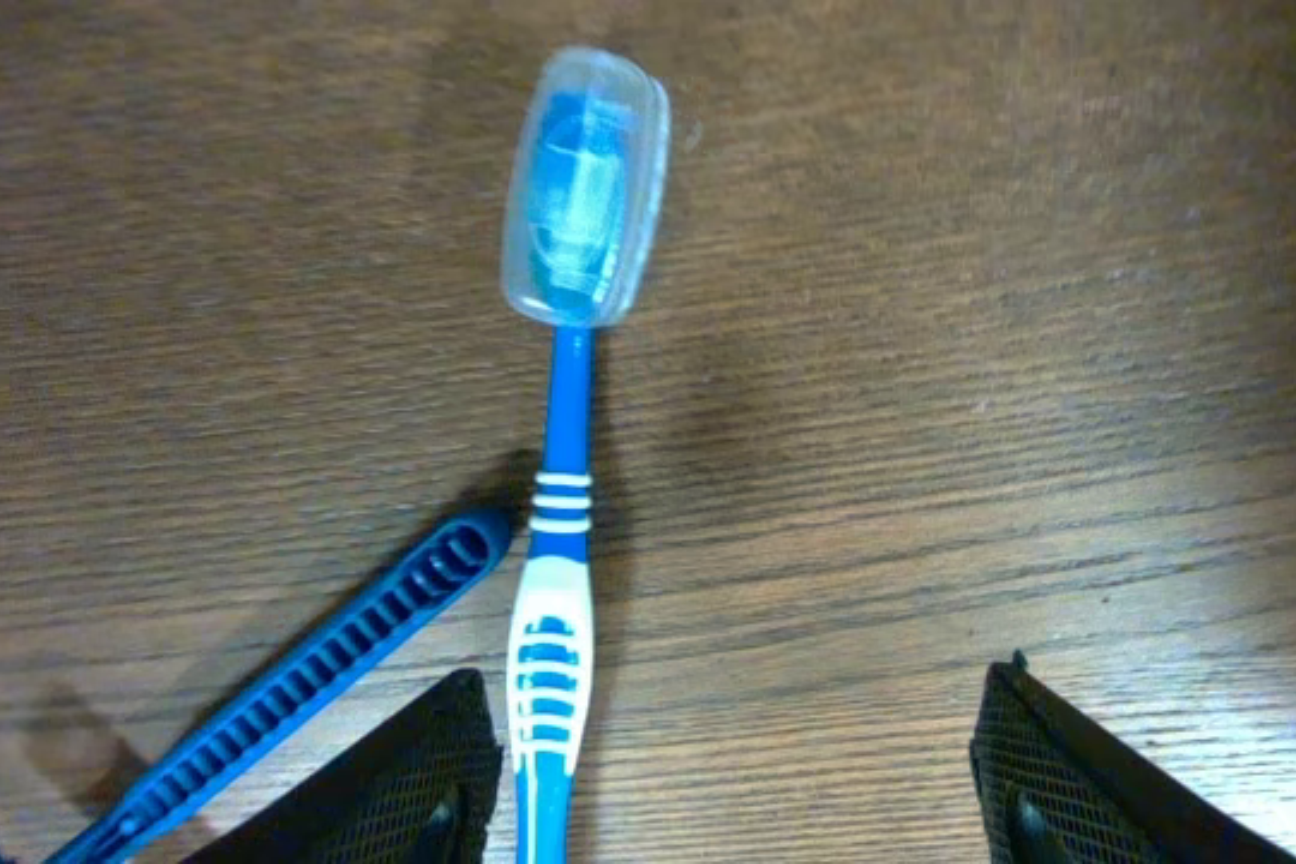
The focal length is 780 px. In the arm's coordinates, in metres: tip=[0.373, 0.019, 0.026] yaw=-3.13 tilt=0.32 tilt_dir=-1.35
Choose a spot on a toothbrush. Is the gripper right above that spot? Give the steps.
Toothbrush: at (555, 598)
Spot straight below the gripper: (749, 602)
Offset right in the picture ≈ -0.030 m
Offset up in the picture ≈ 0.004 m
Picture right, in the arm's axes = (cos(yaw), sin(yaw)) = (cos(-3.13), sin(-3.13)) = (-1.000, -0.012)
Picture up, in the arm's axes = (-sin(yaw), cos(yaw)) = (0.012, -1.000)
Move = offset right · picture right + offset up · picture up = -0.030 · (-1.000, -0.012) + 0.004 · (0.012, -1.000) = (0.030, -0.004) m
Target = tip + move = (0.373, 0.019) + (0.030, -0.004) = (0.403, 0.015) m
Length of the move = √(0.030² + (-0.004)²) = 0.030 m
Lined up (within 0.02 m)? 0.030 ≥ 0.02, so no
